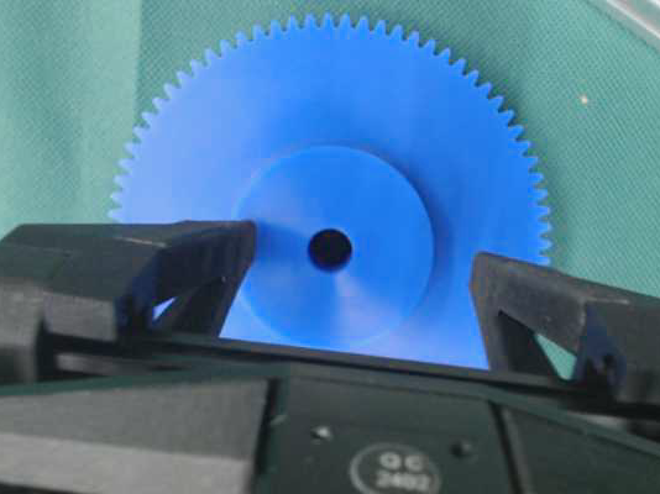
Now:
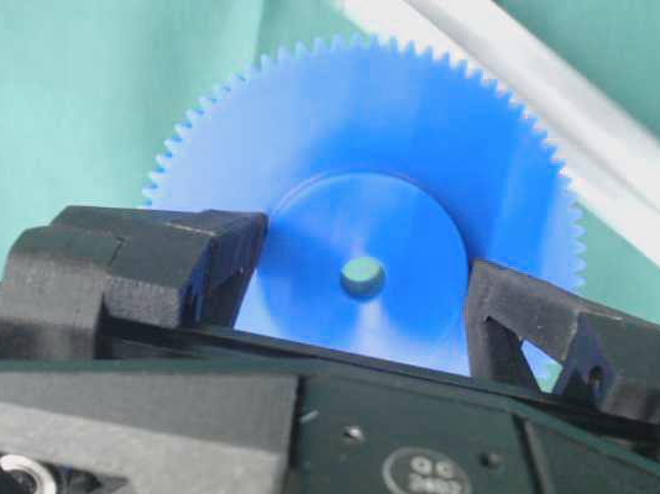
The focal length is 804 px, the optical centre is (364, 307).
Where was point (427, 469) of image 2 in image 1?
moved
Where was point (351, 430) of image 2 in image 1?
moved
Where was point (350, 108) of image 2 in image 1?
out of view
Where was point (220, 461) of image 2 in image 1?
moved
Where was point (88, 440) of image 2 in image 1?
moved
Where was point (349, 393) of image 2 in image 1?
moved
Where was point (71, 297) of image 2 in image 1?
moved
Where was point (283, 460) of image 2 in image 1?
moved
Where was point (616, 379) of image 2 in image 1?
moved
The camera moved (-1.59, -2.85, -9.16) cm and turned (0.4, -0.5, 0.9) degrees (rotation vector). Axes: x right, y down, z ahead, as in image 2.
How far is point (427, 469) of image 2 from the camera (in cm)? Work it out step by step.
Same point in image 1: it moved, so can't triangulate
Depth: about 8.8 cm
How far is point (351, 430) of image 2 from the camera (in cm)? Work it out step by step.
Same point in image 1: it moved, so can't triangulate
Depth: about 9.1 cm
